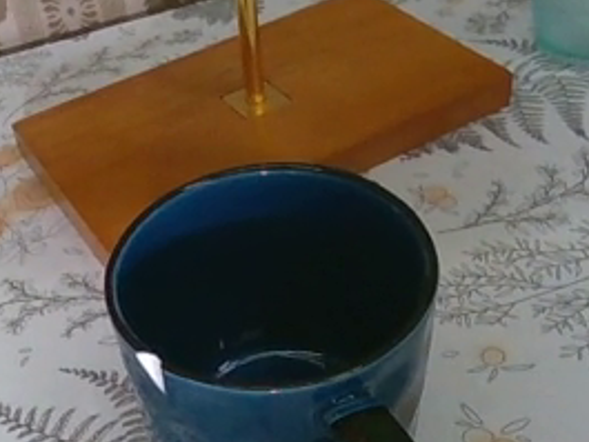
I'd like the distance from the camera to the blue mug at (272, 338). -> 30.4cm, roughly.
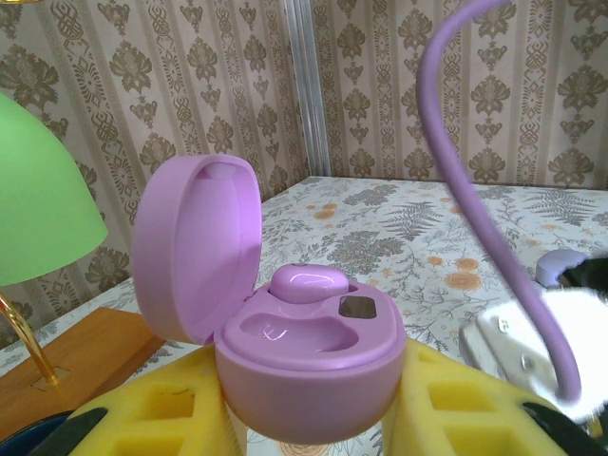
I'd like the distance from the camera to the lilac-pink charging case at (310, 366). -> 6.0cm, roughly.
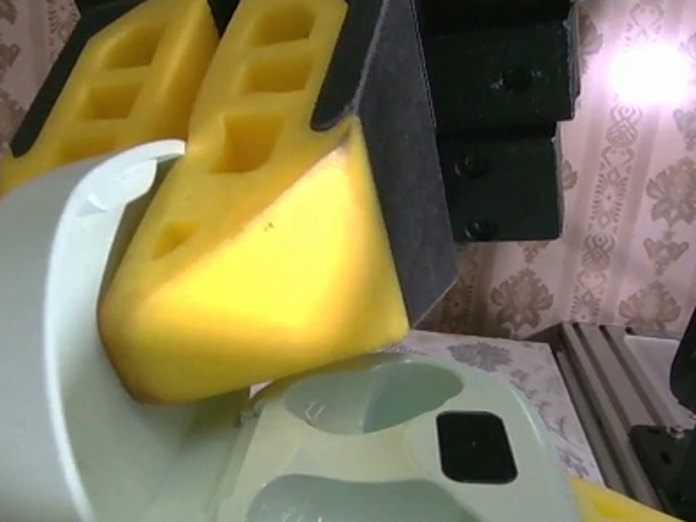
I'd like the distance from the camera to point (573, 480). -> 8.1cm, roughly.
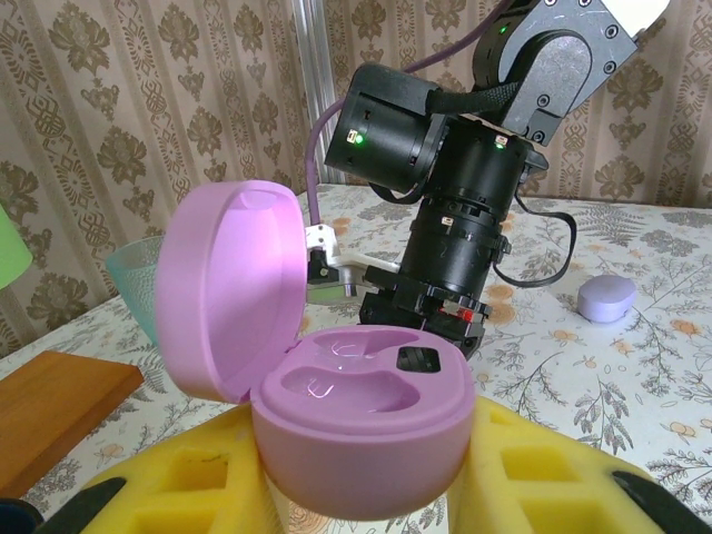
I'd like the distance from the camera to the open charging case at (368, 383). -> 7.7cm, roughly.
